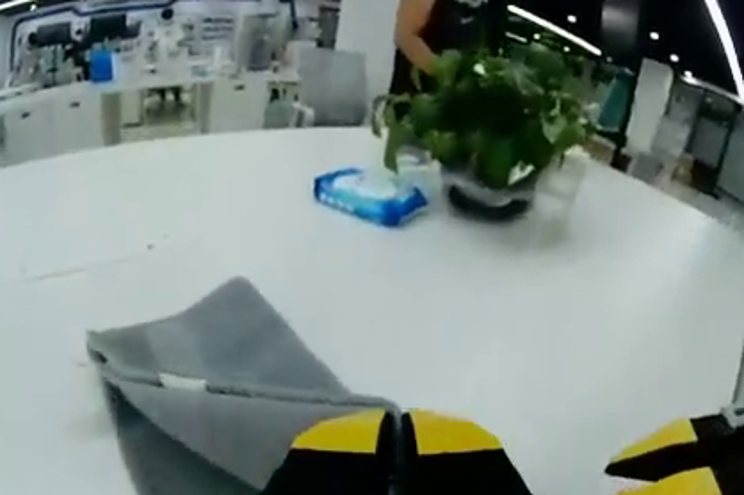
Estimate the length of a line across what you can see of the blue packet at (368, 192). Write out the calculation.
True size ≈ 18.2 cm
Edges: (319, 176), (420, 210)
Size in the image = sqrt((420 - 319)^2 + (210 - 176)^2) = 107 px
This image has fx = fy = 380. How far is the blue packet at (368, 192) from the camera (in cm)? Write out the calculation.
Distance = focal length * true size / size in the image = 380 * 18.2 / 107 = 64.6 cm
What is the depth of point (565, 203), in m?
0.659
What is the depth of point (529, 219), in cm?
70.4
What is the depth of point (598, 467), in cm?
24.2
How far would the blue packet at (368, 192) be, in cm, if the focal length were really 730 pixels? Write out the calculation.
Distance = focal length * true size / size in the image = 730 * 18.2 / 107 = 124.2 cm
